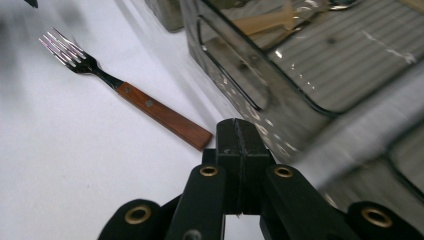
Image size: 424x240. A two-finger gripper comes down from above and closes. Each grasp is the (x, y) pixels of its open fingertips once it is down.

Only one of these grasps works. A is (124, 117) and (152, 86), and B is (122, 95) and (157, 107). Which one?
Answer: A

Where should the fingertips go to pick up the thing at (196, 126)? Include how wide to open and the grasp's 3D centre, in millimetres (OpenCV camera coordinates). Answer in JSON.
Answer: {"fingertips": [[136, 124], [165, 95]], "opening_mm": 37, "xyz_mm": [-52, -9, 189]}

